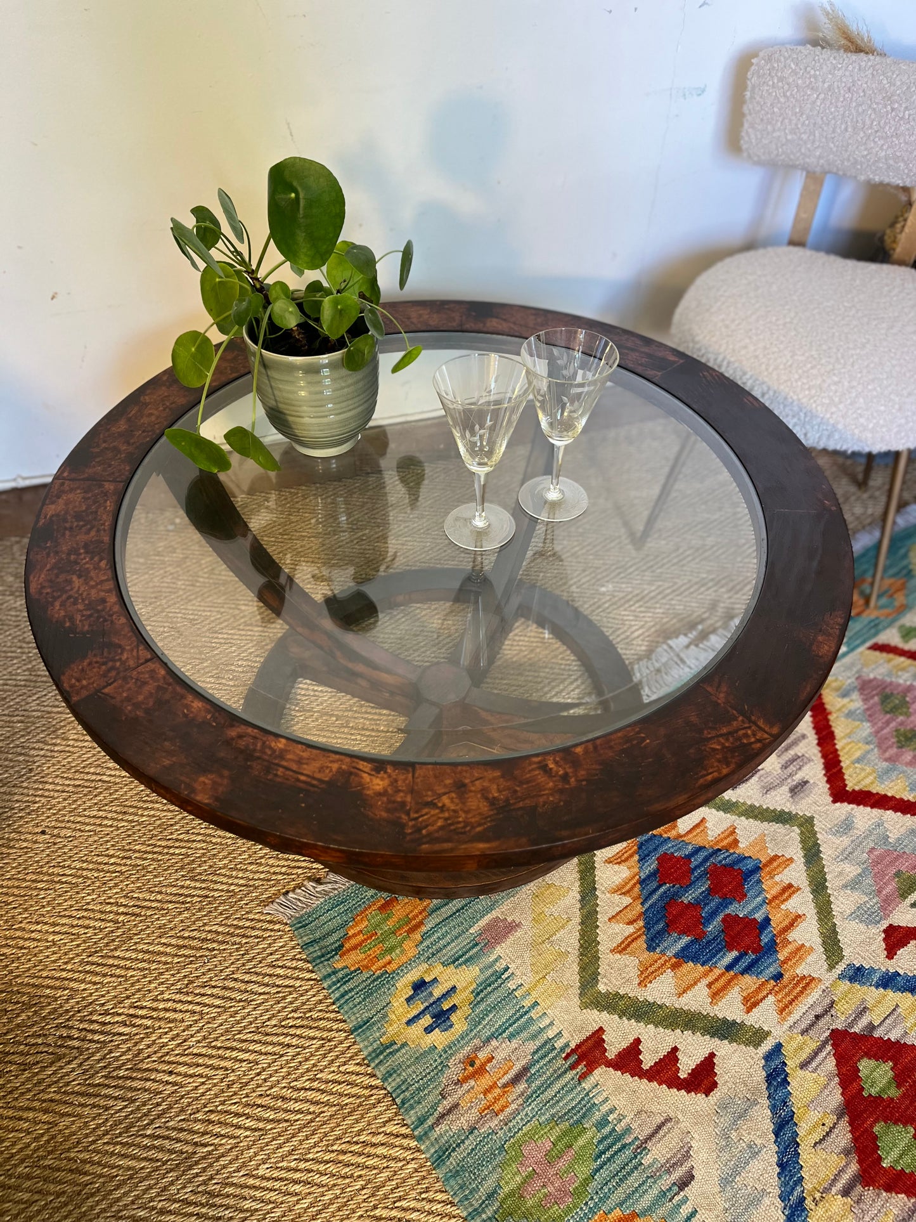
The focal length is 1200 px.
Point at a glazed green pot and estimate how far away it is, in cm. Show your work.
Location: (316, 400)
Edges: (248, 362), (369, 420)
Span in pixels = sqrt((369 - 248)^2 + (420 - 362)^2) = 134 px
Physical span: about 12.8 cm
Distance = focal length * physical span / span in pixels = 1200 * 12.8 / 134 = 114.6 cm
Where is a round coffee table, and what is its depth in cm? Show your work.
Location: (435, 638)
Edges: (38, 632), (850, 595)
Span in pixels = sqrt((850 - 38)^2 + (632 - 595)^2) = 813 px
Physical span: about 69.5 cm
Distance = focal length * physical span / span in pixels = 1200 * 69.5 / 813 = 102.6 cm
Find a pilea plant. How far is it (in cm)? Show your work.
Location: (275, 301)
Edges: (197, 465), (336, 179)
Span in pixels = sqrt((336 - 197)^2 + (465 - 179)^2) = 318 px
Physical span: about 28.8 cm
Distance = focal length * physical span / span in pixels = 1200 * 28.8 / 318 = 108.7 cm
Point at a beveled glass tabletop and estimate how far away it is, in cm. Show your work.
Location: (423, 606)
Edges: (120, 582), (760, 562)
Span in pixels = sqrt((760 - 120)^2 + (582 - 562)^2) = 640 px
Physical span: about 57.0 cm
Distance = focal length * physical span / span in pixels = 1200 * 57.0 / 640 = 106.9 cm
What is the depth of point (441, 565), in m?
1.081
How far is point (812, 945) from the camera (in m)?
1.268
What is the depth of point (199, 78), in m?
1.410
